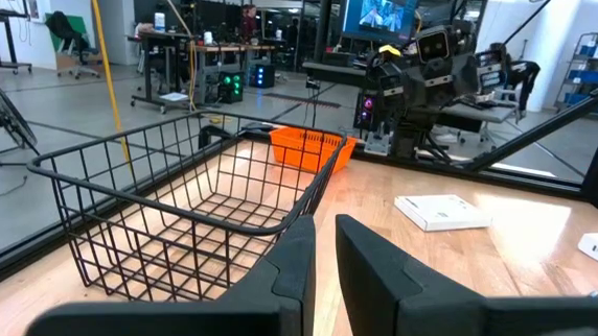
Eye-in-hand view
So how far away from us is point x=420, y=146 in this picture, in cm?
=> 74.2 centimeters
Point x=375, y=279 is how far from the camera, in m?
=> 0.070 meters
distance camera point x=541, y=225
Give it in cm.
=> 53.0 centimeters
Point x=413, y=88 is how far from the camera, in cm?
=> 52.4 centimeters
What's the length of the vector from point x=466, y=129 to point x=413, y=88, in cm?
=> 72.9 centimeters
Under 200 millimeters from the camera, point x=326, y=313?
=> No
